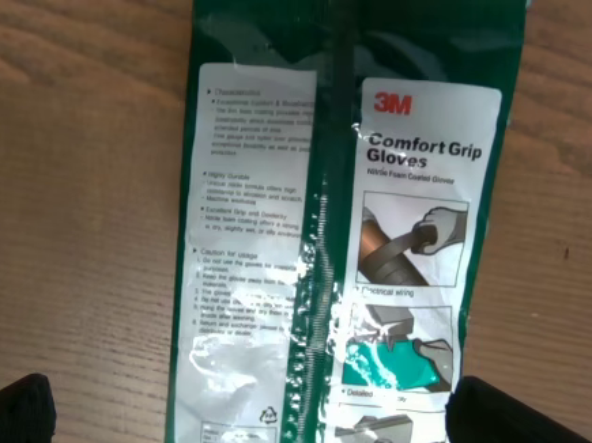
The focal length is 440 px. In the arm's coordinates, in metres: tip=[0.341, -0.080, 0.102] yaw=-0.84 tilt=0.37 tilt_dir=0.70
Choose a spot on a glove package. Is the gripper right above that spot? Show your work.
Glove package: at (350, 90)
Where the gripper would land: (241, 303)
Offset right in the picture ≈ 0.043 m
Offset up in the picture ≈ 0.092 m
Picture right, in the arm's axes = (cos(yaw), sin(yaw)) = (cos(-0.84), sin(-0.84)) = (0.667, -0.745)
Picture up, in the arm's axes = (-sin(yaw), cos(yaw)) = (0.745, 0.667)
Move = offset right × picture right + offset up × picture up = 0.043 × (0.667, -0.745) + 0.092 × (0.745, 0.667) = (0.097, 0.029) m
New position = tip + move = (0.341, -0.080) + (0.097, 0.029) = (0.438, -0.051) m
Distance to move = √(0.097² + 0.029²) = 0.101 m
Lined up (within 0.02 m)? 0.101 ≥ 0.02, so no
